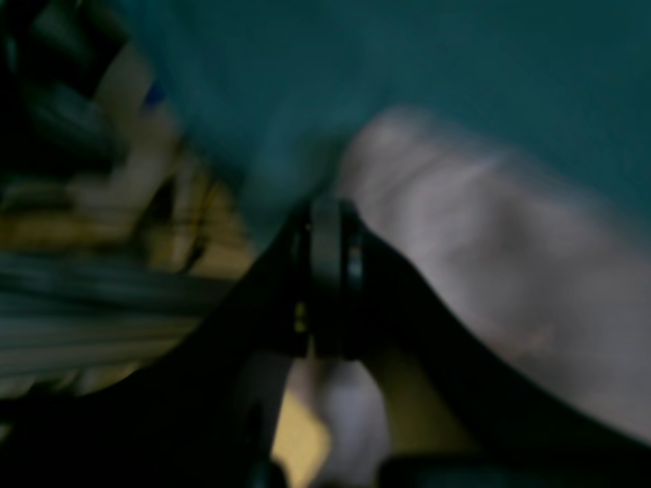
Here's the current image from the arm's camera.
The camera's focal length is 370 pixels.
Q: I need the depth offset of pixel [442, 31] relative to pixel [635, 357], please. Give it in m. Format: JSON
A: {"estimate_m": 0.079}
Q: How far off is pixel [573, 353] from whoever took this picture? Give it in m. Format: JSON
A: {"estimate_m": 0.160}
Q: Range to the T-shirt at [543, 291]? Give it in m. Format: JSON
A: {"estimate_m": 0.170}
